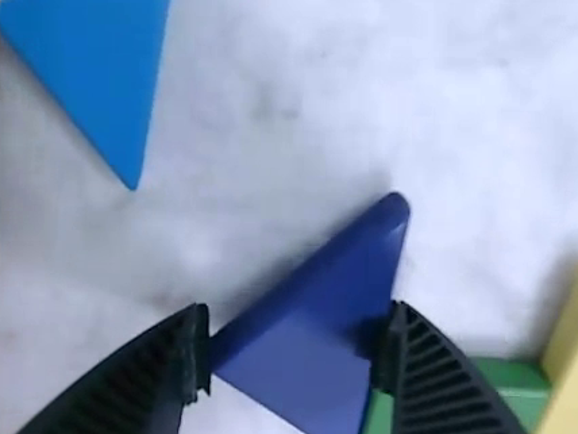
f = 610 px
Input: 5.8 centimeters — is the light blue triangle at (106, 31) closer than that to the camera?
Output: No.
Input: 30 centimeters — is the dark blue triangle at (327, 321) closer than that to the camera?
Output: Yes.
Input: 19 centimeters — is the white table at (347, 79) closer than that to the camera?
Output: Yes.
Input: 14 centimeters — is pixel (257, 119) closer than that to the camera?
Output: Yes.
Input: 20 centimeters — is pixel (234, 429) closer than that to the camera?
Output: Yes.
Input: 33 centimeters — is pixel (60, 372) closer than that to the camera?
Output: Yes.
